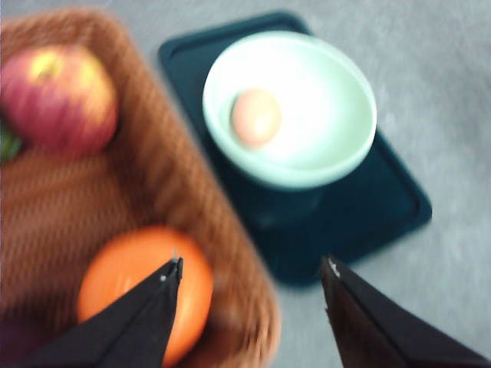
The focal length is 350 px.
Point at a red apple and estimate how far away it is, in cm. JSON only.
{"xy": [57, 95], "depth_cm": 21.9}
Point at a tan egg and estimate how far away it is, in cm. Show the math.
Pixel: (257, 116)
Edges: (256, 88), (256, 148)
Size in the image = 148 - 88 = 60 px
True size ~ 5.4 cm
Distance = focal length * true size / size in the image = 350 * 5.4 / 60 = 31.5 cm
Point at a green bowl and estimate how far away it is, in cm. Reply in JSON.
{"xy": [326, 115], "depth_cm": 32.4}
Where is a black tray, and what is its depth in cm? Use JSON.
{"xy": [383, 208], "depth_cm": 31.6}
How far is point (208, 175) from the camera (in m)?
0.236
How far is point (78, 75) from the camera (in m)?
0.227
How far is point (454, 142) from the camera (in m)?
0.365
